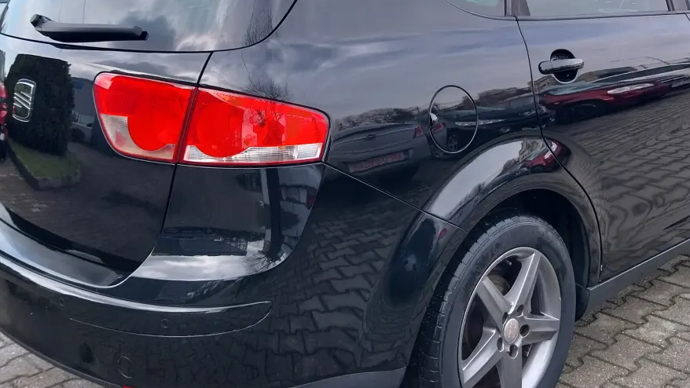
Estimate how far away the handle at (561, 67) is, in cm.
229.9
